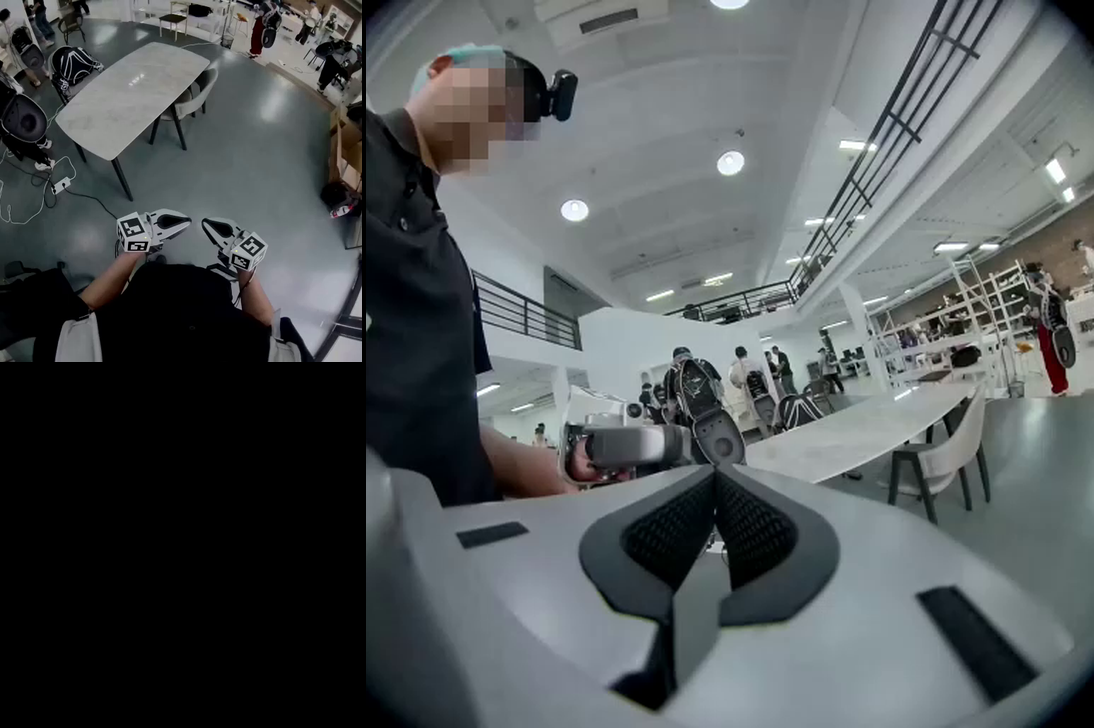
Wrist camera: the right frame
- Quick one: depth of the table located at x=865, y=425?
[1] 0.90 metres
[2] 0.62 metres
- 1
- Quick one: depth of the surface at x=612, y=253?
[1] 2.56 metres
[2] 5.62 metres
- 2
- Quick one: depth of the surface at x=756, y=388?
[1] 5.02 metres
[2] 3.14 metres
- 2
- Quick one: depth of the surface at x=866, y=204?
[1] 3.76 metres
[2] 2.52 metres
- 2
- Quick one: depth of the surface at x=643, y=301?
[1] 22.77 metres
[2] 14.01 metres
[3] 8.62 metres
- 3
- Quick one: depth of the surface at x=721, y=445?
[1] 0.83 metres
[2] 2.78 metres
[3] 1.52 metres
- 3
- camera to the surface at x=611, y=200 distance pls
[1] 3.94 metres
[2] 7.11 metres
- 1
- What's the z-distance of the surface at x=719, y=234 from the camera?
[1] 21.93 metres
[2] 40.73 metres
[3] 11.80 metres
[4] 6.35 metres
- 4
